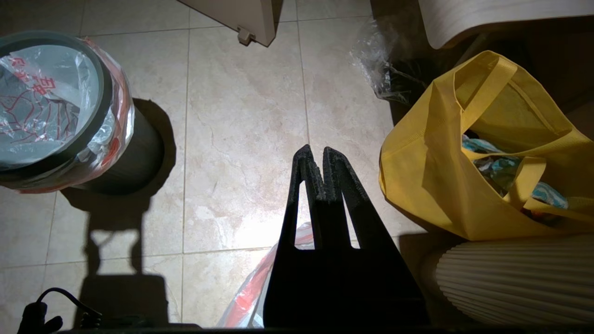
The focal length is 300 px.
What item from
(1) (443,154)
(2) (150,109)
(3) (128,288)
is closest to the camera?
(1) (443,154)

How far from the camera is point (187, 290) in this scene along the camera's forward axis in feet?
2.127

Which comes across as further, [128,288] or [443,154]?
[128,288]

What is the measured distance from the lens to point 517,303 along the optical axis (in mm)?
343

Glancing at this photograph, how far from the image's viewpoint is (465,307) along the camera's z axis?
1.501ft

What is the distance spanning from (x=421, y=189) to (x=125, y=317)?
2.181ft

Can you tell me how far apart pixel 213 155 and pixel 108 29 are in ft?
1.658

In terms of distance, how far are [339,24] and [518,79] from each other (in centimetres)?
56.0

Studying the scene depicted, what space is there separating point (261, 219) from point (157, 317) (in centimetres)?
30.2

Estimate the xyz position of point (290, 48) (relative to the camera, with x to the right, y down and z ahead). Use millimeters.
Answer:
(-18, -330, 815)

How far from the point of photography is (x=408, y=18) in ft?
2.493

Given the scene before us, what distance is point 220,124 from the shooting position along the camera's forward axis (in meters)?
0.756

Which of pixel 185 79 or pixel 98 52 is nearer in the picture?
pixel 98 52

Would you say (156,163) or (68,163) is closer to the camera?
(68,163)

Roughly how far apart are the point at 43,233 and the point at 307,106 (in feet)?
2.284

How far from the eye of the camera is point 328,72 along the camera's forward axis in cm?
79.2

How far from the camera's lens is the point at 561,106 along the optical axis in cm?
65.5

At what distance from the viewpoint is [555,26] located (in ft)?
1.160

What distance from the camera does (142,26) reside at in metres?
0.843

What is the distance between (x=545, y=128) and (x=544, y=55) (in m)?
0.455

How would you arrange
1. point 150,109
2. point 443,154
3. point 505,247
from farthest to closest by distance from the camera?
1. point 150,109
2. point 443,154
3. point 505,247

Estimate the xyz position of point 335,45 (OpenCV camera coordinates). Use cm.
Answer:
(10.4, -33.8, 81.6)

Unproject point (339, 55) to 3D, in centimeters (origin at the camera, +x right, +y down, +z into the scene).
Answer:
(11.4, -30.5, 80.6)
